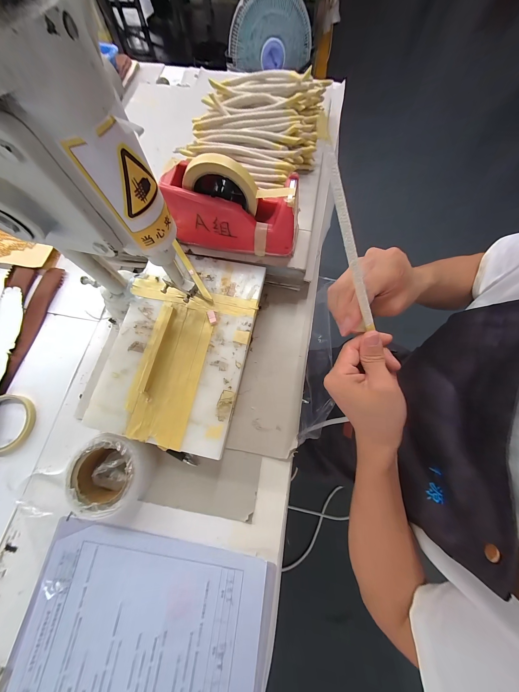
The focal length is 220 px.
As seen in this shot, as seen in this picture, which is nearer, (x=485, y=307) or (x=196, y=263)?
(x=485, y=307)

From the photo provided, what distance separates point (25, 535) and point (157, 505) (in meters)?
0.19

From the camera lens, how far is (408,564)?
243 millimetres

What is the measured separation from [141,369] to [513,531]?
409 mm

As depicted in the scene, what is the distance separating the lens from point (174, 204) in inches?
12.59

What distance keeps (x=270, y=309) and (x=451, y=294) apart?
284 millimetres

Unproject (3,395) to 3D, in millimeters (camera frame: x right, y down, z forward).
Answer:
(-419, 81, 365)

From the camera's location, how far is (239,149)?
1.271ft

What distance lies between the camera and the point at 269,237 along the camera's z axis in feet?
1.12

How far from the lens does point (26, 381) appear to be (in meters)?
0.38

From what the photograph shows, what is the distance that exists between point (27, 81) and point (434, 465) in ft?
1.35

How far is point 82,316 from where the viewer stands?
16.36 inches

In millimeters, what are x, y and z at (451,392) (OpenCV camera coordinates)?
(222, 53, 258)

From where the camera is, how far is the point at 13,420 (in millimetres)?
359

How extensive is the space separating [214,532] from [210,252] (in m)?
0.43

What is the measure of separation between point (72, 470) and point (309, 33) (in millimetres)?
1964

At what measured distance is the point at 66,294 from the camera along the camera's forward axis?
417mm

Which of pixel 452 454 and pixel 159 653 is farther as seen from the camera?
pixel 159 653

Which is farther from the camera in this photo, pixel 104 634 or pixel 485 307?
pixel 104 634

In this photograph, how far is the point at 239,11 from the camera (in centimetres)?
100.4

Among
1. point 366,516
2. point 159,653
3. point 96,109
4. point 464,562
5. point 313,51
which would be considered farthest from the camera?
point 313,51

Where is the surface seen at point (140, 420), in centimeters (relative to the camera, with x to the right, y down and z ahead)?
(-16.4, 10.2, 30.6)

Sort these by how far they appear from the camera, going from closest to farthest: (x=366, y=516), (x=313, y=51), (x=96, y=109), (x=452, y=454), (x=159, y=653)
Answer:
(x=96, y=109), (x=452, y=454), (x=366, y=516), (x=159, y=653), (x=313, y=51)
